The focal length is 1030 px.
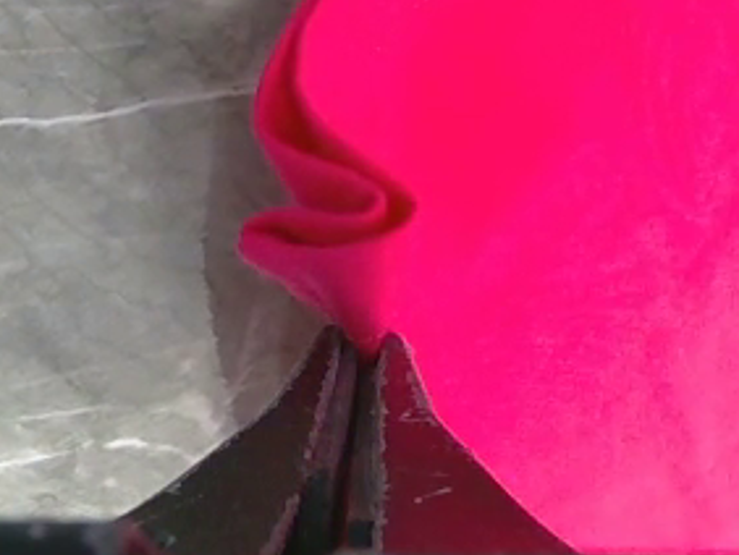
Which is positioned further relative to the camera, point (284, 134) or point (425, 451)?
point (284, 134)

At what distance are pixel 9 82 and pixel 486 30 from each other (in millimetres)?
76

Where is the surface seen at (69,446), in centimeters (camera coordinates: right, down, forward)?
(-6.0, 3.3, 20.8)

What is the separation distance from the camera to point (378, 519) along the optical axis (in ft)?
0.27

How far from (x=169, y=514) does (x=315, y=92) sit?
3.70 inches

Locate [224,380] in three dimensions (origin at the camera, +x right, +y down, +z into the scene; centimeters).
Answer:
(-2.9, 2.1, 20.8)

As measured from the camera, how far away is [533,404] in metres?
0.24

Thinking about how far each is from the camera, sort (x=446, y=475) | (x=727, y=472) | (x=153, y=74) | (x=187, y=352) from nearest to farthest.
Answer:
(x=446, y=475), (x=153, y=74), (x=187, y=352), (x=727, y=472)

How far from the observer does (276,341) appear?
0.20 metres

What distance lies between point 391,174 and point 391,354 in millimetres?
57

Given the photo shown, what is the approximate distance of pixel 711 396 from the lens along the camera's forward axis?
0.858 ft

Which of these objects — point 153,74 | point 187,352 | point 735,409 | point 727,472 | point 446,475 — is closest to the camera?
point 446,475

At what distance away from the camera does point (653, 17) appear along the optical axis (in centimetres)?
17.7

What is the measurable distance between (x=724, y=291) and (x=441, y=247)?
0.08m

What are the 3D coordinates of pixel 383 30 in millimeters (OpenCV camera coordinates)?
(2, -40, 163)

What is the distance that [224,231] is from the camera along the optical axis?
183 mm

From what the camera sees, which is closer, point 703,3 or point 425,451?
point 425,451

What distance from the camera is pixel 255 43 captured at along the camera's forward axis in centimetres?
16.0

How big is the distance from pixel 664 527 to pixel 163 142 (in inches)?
7.85

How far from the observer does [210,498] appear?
0.285 ft

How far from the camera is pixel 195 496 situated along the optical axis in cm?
8.8
